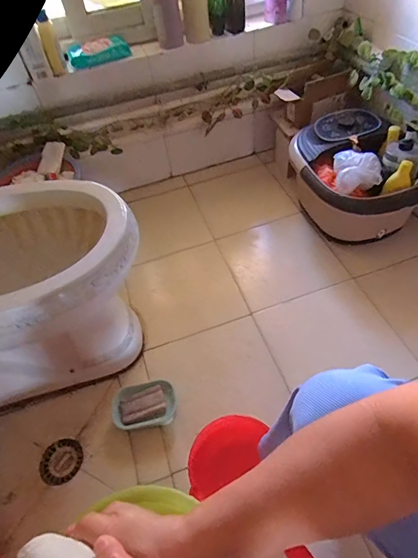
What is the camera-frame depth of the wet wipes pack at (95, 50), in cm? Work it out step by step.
Edges: (68, 59), (130, 46)
True span parallel to the image plane ≈ 17.9 cm
Span in the image = √((130 − 68)² + (59 − 46)²) = 63 px
Focal length ≈ 370 px
Distance from the camera = focal length × true span / span in the image = 370 × 17.9 / 63 = 105.1 cm
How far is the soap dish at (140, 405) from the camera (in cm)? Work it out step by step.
Edges: (112, 405), (176, 405)
True span parallel to the image plane ≈ 14.3 cm
Span in the image = 176 − 112 = 64 px
Distance from the camera = focal length × true span / span in the image = 370 × 14.3 / 64 = 82.7 cm
